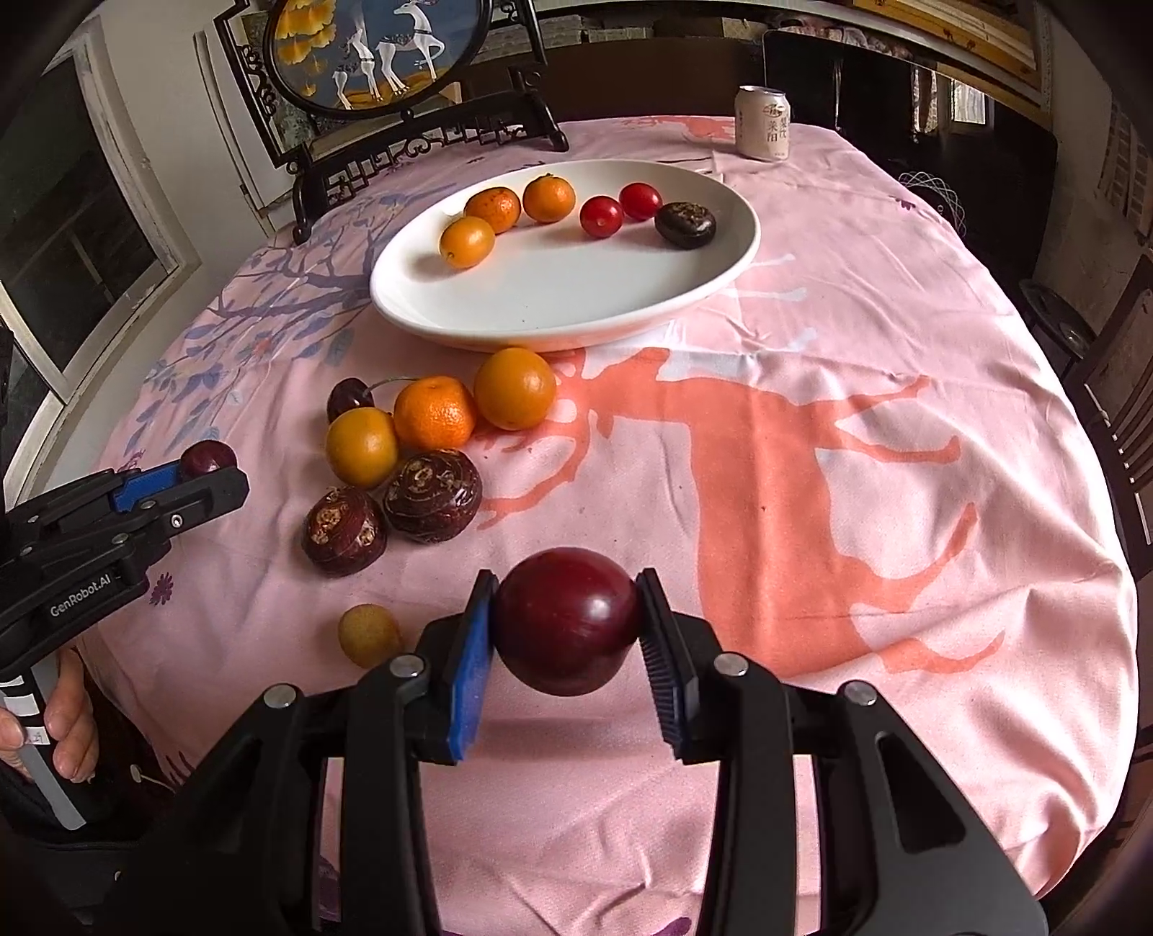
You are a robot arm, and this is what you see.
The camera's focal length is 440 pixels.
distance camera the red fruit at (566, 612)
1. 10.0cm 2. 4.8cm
1.
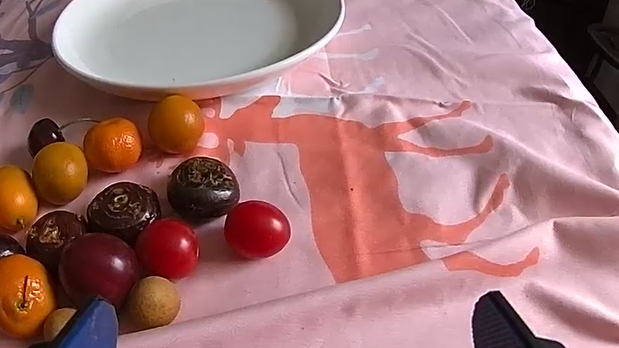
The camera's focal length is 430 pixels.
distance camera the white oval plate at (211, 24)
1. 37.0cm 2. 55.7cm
1.
